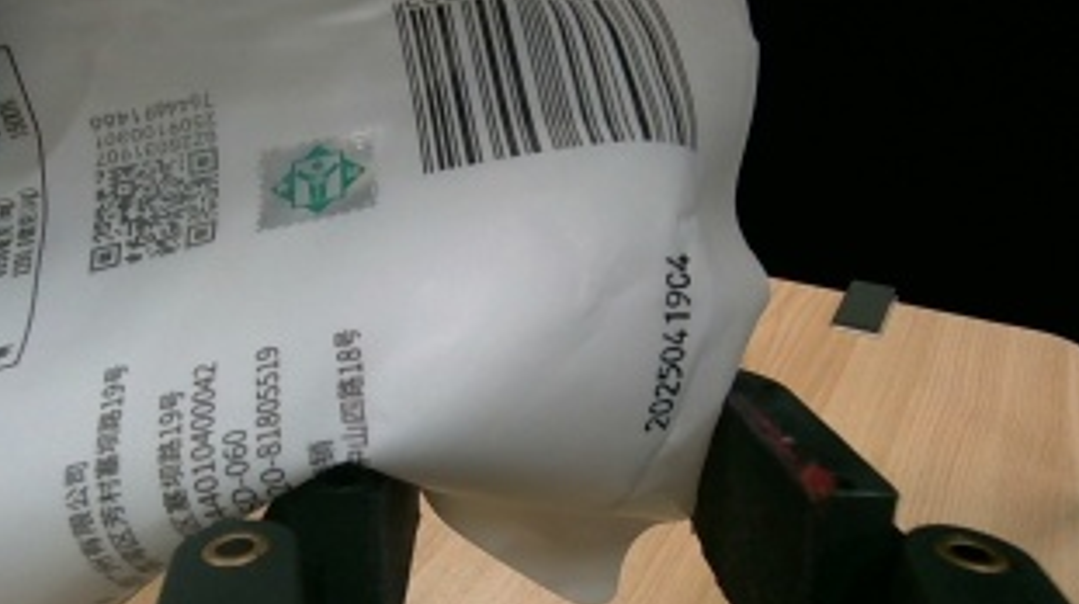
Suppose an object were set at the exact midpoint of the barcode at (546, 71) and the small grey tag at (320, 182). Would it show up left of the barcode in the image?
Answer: Yes
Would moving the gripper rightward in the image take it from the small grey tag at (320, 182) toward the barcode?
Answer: Yes
